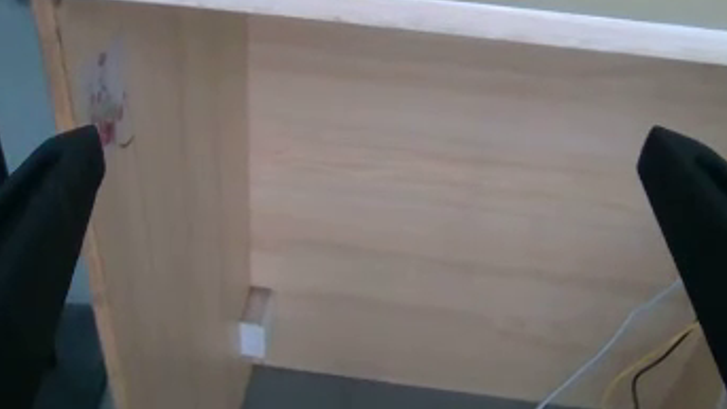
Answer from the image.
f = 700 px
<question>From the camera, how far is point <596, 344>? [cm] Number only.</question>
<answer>106.9</answer>
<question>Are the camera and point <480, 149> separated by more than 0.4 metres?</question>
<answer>Yes</answer>
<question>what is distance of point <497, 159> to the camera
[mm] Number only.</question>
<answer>874</answer>
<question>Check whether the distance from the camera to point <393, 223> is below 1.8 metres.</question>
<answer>Yes</answer>
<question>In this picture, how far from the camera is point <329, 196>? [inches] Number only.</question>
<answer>36.4</answer>
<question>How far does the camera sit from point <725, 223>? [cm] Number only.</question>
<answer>10.7</answer>
